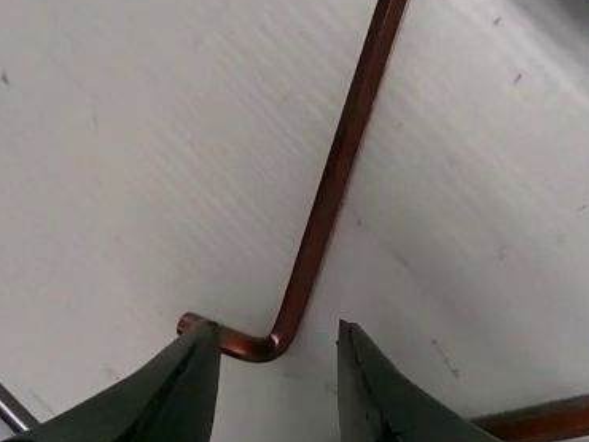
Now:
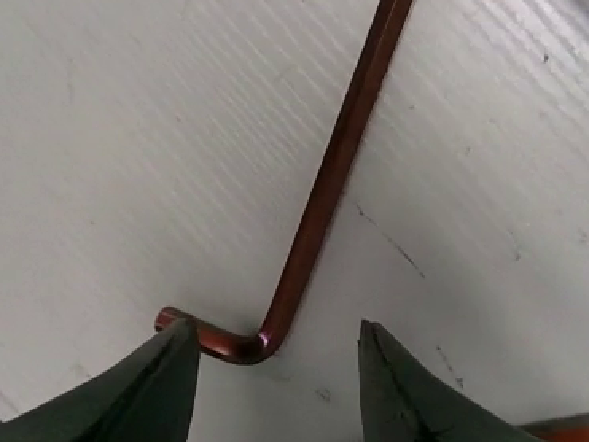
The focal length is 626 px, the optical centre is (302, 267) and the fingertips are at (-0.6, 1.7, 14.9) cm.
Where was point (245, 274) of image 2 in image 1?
[257, 280]
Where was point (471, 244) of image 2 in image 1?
[459, 246]
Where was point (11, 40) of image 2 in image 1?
[42, 78]
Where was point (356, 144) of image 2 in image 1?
[351, 160]
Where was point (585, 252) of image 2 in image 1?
[562, 249]
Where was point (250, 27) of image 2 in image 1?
[254, 60]
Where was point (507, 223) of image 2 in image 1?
[491, 226]
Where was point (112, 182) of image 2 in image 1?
[134, 201]
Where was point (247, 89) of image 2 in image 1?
[253, 115]
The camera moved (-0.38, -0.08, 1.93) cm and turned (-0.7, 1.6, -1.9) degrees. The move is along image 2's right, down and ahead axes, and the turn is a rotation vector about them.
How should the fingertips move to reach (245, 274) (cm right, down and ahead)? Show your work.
Match in image 1: (257, 280)
Lens distortion: small
Without the rotation = (257, 280) rotated by (0.7, -1.6, 1.9) degrees = (239, 271)
Shift in x = 239 − 245 = -6 px, too small to triangulate
Estimated depth ≈ 19.1 cm
Right of the camera = (x − centre x) × depth / focal length = (245 − 302) × 19.1 / 626 = -1.7 cm
Down from the camera = (y − centre y) × depth / focal length = (274 − 267) × 19.1 / 626 = 0.2 cm
Offset = (right, down, depth) − fingertips = (-1.7, 0.2, 19.1) − (-0.6, 1.7, 14.9) = (-1.1, -1.5, 4.2) cm
Is that point where the fingertips would close? no
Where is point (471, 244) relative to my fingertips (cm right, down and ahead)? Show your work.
Match in image 1: (459, 246)
Lens distortion: small
Without the rotation = (459, 246) rotated by (0.7, -1.6, 1.9) degrees = (441, 243)
Shift in x = 441 − 471 = -30 px
Pixels from centre = 441 − 302 = 139 px
Depth = (focal length × move right − pixels from centre × move ahead) / shift = (626 × (-0.38) − 139 × 1.93) / (-30) = (-237.88 − 268.27) / (-30) = -506.15 / (-30) = 16.9 cm
Right of the camera = (x − centre x) × depth / focal length = (471 − 302) × 16.9 / 626 = 4.6 cm
Down from the camera = (y − centre y) × depth / focal length = (244 − 267) × 16.9 / 626 = -0.6 cm
Offset = (right, down, depth) − fingertips = (4.6, -0.6, 16.9) − (-0.6, 1.7, 14.9) = (5.2, -2.3, 2.0) cm
Is that point where the fingertips would close? no
